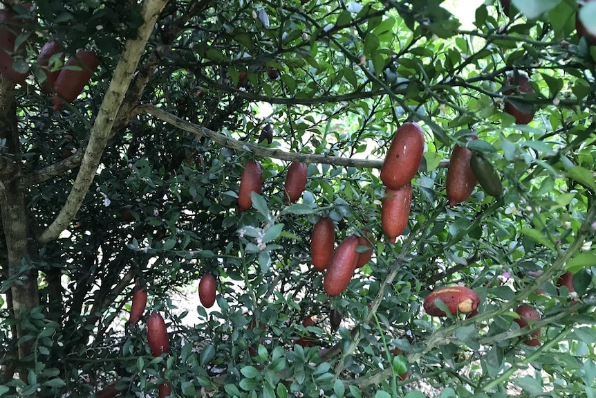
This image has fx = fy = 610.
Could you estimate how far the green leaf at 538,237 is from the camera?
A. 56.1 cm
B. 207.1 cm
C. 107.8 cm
A
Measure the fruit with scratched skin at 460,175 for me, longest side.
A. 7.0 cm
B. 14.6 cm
A
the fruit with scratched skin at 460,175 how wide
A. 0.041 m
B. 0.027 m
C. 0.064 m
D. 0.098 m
B
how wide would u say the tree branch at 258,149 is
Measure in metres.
0.010 m
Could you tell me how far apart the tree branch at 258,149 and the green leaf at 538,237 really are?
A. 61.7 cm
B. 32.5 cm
B
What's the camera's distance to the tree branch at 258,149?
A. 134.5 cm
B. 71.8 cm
B
